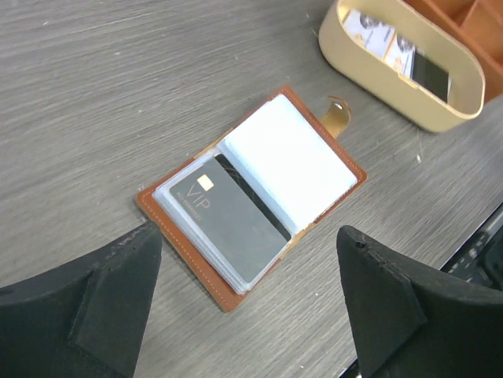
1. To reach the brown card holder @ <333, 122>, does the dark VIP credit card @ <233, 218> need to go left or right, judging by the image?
Right.
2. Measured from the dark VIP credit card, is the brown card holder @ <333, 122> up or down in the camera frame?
Up.
